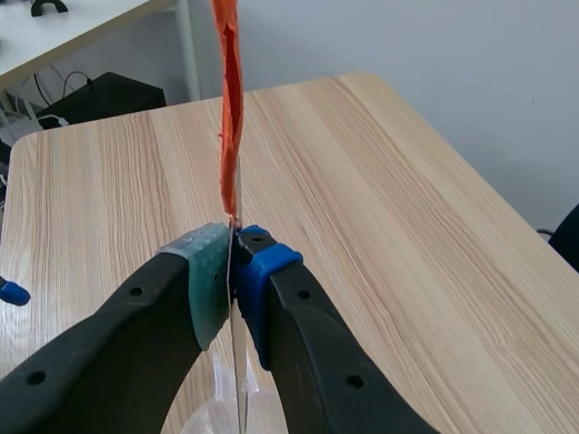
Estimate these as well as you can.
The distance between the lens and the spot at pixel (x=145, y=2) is 1.002 metres.
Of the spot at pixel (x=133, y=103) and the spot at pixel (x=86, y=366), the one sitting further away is the spot at pixel (x=133, y=103).
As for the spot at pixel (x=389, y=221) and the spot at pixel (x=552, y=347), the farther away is the spot at pixel (x=389, y=221).
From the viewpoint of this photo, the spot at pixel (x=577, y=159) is 0.882 metres away.
